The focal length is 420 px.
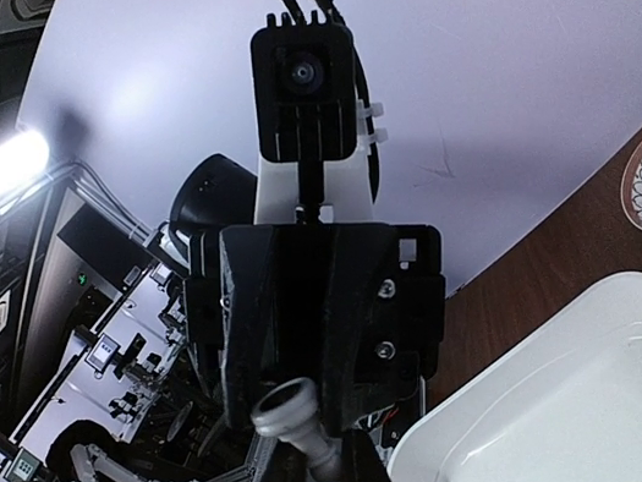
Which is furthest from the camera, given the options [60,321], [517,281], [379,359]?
[60,321]

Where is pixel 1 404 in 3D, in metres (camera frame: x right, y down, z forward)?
(-3.512, 1.839, 3.404)

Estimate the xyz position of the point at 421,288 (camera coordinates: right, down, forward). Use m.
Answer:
(0.040, 0.019, 0.162)

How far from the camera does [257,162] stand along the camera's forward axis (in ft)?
2.208

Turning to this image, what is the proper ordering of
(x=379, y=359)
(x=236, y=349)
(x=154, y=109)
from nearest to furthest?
(x=236, y=349), (x=379, y=359), (x=154, y=109)

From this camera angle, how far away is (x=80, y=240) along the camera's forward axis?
87.2cm

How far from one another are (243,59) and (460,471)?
0.642m

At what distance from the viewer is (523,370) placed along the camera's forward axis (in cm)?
38.8

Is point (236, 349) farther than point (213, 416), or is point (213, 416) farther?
point (213, 416)

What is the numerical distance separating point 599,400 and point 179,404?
327.1cm

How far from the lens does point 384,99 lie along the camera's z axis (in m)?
0.605

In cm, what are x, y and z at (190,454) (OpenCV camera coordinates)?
(-80.0, 131.9, 224.7)

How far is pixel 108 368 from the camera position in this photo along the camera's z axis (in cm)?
312.6

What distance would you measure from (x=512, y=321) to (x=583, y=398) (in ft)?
0.611

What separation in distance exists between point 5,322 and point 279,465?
4.705 meters

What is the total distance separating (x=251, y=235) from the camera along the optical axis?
0.448 feet

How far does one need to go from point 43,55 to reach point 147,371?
3.096 metres

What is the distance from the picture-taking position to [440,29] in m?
0.535

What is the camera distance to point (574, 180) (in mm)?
604

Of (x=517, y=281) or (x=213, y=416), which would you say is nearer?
(x=517, y=281)

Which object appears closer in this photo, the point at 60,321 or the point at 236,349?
the point at 236,349

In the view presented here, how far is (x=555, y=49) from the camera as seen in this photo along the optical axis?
0.513m

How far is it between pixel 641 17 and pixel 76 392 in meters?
4.074
